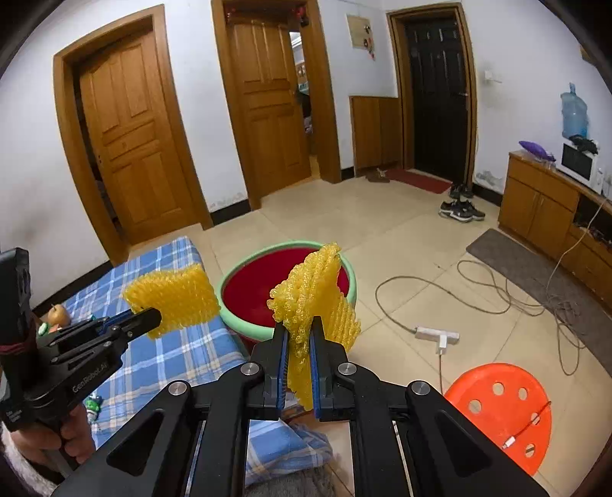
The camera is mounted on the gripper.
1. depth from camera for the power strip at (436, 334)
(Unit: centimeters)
roughly 75.8 centimeters
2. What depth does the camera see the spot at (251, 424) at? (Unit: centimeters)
roughly 20.4 centimeters
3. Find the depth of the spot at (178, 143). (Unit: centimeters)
roughly 143.5 centimeters
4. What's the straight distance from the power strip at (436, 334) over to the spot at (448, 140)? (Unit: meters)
roughly 2.151 meters
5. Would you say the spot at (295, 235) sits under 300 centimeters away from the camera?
yes
